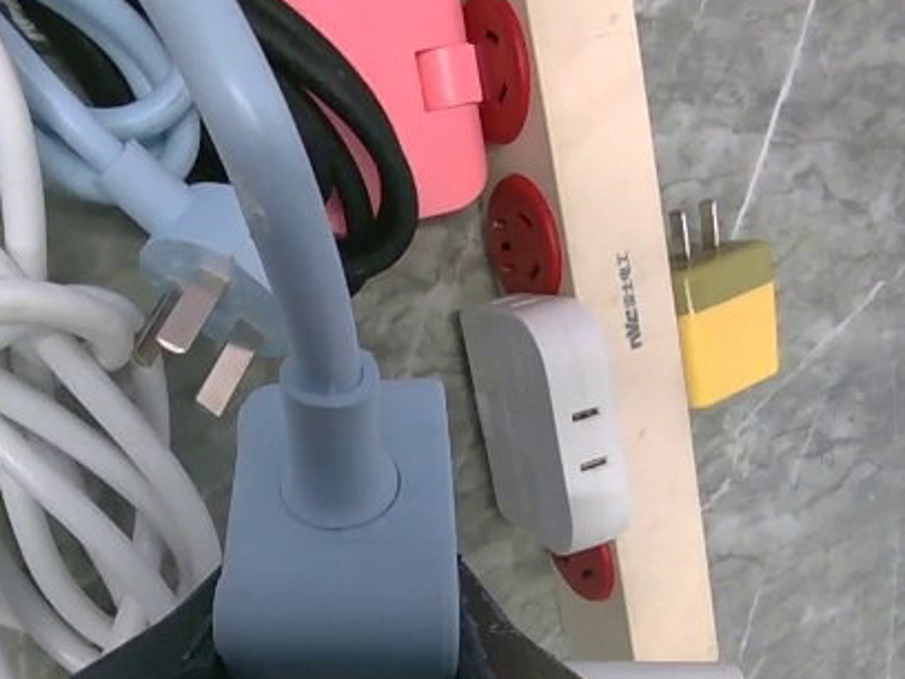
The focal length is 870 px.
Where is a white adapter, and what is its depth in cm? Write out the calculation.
Position in the image: (562, 453)
Edges: (524, 296), (578, 552)
Apparent span = √((578 - 524)² + (552 - 296)²) = 262 px
Actual span ≈ 6.5 cm
Depth = focal length · actual span / apparent span = 870 · 6.5 / 262 = 21.6 cm
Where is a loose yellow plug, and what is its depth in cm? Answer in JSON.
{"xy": [726, 316], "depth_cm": 26.9}
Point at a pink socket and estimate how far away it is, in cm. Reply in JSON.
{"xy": [391, 54], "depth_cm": 20.9}
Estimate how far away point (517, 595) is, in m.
0.28
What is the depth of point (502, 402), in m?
0.23
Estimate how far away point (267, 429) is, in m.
0.11
